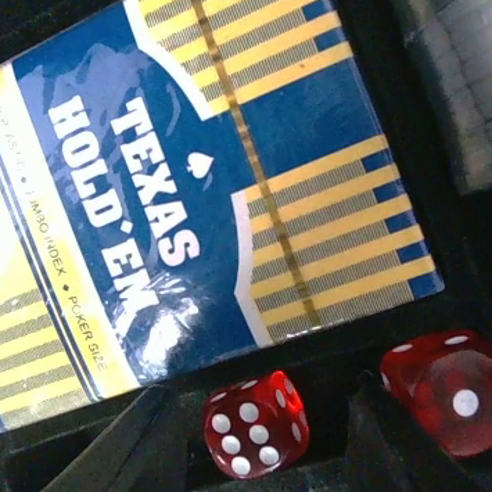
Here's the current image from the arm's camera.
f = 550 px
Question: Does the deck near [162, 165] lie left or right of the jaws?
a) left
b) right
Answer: a)

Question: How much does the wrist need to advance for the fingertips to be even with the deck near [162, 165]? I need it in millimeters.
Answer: 15 mm

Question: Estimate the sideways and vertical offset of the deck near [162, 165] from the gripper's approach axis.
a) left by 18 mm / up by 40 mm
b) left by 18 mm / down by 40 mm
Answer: a)

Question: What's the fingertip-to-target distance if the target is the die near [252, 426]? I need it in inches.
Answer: 0.2 in

